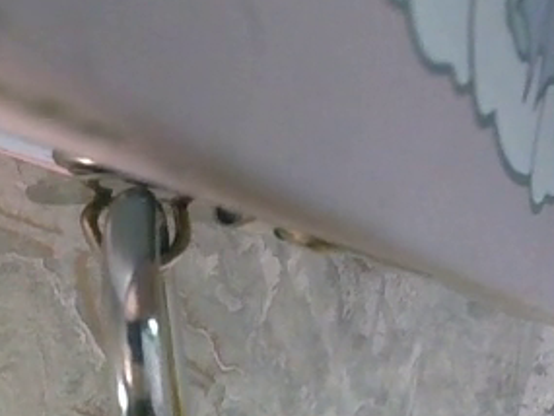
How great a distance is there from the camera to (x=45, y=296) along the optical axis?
124 millimetres

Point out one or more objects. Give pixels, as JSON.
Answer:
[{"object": "padlock", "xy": [140, 407]}]

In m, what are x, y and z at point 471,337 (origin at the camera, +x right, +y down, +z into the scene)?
(0.094, 0.063, 0.387)

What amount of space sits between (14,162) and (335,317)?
0.458ft

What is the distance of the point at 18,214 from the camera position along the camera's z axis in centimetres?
11.5

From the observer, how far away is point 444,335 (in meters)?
0.343

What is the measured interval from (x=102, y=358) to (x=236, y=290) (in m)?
0.045

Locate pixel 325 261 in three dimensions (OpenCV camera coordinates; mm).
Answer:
(13, 15, 218)

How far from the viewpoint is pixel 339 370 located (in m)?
0.245

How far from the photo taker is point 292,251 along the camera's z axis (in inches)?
7.82

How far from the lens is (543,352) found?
643 mm

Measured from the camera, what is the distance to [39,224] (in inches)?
4.69

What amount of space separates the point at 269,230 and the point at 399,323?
117 mm

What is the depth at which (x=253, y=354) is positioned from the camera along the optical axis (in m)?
0.192
